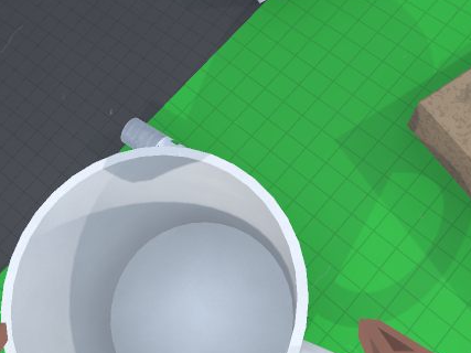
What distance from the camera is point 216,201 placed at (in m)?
0.199

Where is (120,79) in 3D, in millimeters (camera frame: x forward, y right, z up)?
(276, -62, 52)

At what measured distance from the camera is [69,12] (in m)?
0.294

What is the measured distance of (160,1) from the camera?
0.290 m

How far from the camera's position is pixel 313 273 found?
233 millimetres

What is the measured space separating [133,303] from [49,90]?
12.7 cm

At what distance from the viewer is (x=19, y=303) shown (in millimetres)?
151

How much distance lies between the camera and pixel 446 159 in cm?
23.6

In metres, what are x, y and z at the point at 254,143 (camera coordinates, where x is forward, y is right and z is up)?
(0.256, 0.009, 0.016)

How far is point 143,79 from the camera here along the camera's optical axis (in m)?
0.275

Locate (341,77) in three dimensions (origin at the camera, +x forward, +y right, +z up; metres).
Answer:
(0.263, 0.054, 0.051)

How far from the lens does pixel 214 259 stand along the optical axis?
9.26 inches

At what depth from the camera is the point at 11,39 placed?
0.291 m
